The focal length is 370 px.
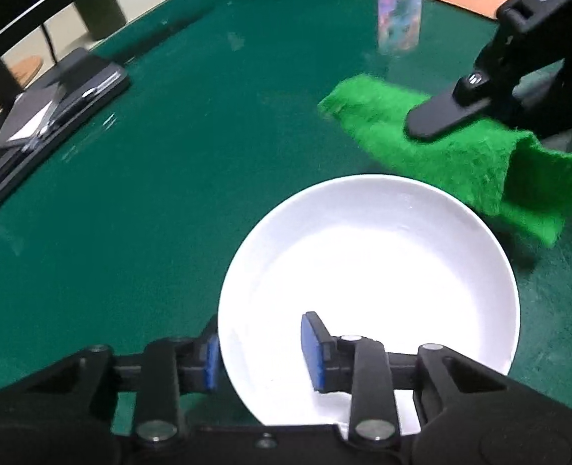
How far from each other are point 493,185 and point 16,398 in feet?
0.605

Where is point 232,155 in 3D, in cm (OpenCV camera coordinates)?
(-3.8, -5.5, 26.0)

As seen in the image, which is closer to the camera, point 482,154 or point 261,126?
point 482,154

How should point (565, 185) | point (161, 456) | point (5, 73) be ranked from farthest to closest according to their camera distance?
point (5, 73)
point (565, 185)
point (161, 456)

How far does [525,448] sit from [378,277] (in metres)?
0.111

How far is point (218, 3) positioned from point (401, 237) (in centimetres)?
42.5

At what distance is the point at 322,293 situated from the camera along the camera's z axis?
0.518ft

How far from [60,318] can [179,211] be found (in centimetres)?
11.3

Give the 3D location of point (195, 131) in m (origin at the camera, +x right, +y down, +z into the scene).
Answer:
(-0.071, -0.081, 0.283)

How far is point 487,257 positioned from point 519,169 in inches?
2.00

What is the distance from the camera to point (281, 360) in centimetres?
14.5

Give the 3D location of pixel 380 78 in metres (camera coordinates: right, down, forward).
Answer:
(0.078, -0.126, 0.280)

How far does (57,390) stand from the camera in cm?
7.3

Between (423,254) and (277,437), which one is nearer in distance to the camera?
(277,437)

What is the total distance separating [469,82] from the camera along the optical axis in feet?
0.462

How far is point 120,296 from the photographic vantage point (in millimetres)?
216

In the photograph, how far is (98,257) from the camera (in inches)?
9.25

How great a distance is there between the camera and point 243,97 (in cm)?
29.5

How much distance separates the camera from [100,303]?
0.216 meters

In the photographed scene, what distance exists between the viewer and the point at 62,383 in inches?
2.94

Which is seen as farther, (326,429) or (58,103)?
(58,103)

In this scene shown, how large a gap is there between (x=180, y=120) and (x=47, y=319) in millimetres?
190

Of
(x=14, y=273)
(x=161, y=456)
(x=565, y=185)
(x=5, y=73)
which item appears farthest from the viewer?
(x=5, y=73)
